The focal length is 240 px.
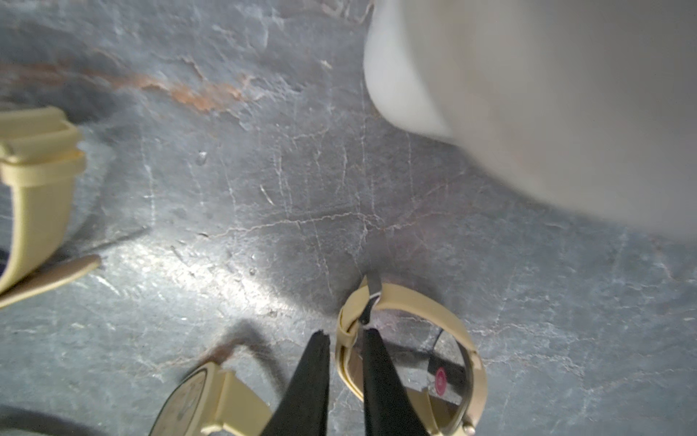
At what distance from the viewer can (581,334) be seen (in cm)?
13.3

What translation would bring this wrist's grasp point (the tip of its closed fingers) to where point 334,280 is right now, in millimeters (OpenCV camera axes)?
(-4, -22, 11)

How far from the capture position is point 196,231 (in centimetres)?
9.4

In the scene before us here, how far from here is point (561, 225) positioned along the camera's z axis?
4.44 inches

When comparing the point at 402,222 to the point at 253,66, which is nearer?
the point at 253,66

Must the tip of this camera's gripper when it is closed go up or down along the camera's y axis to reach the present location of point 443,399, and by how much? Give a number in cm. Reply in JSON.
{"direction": "down", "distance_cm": 2.8}

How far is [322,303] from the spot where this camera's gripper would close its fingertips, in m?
0.021

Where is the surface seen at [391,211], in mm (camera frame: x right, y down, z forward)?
(20, 0, 101)

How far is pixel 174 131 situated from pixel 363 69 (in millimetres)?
68

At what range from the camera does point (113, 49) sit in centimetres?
7.6

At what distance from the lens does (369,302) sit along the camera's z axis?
0.091 metres

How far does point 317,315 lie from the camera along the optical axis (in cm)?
11.0

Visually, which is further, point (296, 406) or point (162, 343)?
point (162, 343)

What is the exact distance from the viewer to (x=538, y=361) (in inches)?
5.31

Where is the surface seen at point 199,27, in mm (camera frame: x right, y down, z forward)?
(-46, -54, 77)

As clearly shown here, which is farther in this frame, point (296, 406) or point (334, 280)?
point (334, 280)

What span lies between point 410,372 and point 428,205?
0.273ft

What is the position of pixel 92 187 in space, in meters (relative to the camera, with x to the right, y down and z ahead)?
(-0.088, -0.008, 0.085)

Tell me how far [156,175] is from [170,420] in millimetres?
89

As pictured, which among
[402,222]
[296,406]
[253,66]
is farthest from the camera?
[402,222]

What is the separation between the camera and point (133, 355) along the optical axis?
0.104 metres

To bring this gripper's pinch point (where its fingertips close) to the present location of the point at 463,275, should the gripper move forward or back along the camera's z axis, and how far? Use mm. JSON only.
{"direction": "forward", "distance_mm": 19}

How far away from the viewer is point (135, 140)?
0.272 ft

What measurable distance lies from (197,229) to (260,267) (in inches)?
1.08

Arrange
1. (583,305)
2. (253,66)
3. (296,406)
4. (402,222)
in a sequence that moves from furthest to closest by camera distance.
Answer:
(583,305) → (402,222) → (253,66) → (296,406)

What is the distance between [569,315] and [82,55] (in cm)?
22.8

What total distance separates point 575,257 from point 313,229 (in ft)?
0.420
